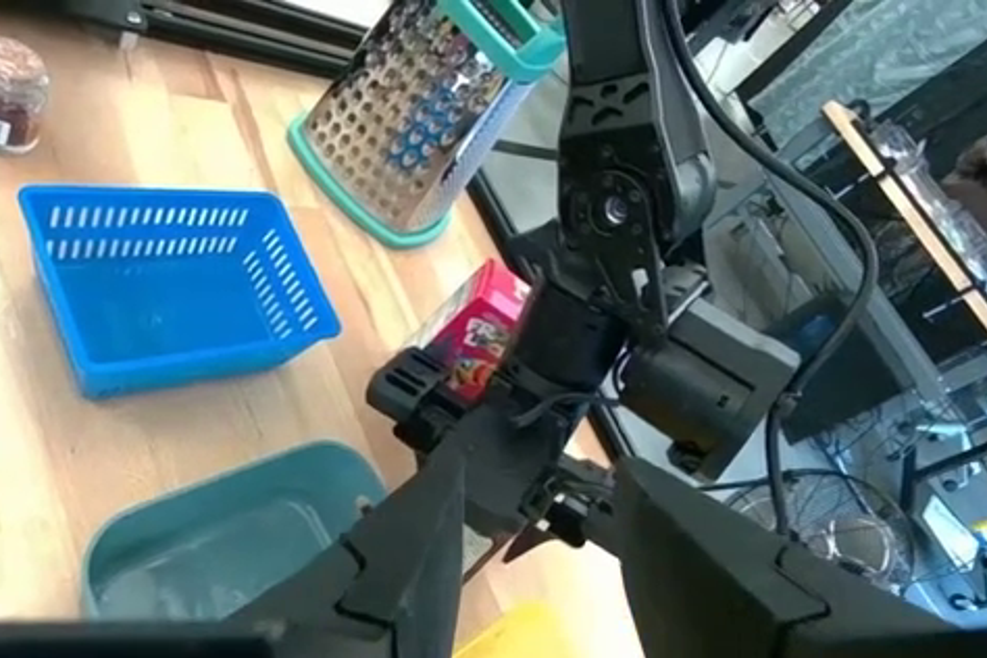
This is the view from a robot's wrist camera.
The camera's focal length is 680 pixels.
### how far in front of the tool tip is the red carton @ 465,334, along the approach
32.7 centimetres

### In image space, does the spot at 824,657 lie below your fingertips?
yes

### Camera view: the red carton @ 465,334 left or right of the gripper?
left

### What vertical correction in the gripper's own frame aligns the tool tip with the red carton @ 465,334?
down 7.7 centimetres

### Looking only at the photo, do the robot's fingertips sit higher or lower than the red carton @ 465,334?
lower

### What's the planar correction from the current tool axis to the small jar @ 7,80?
left 28.0 centimetres, up 7.7 centimetres

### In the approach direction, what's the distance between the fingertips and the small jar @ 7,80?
31.7 centimetres

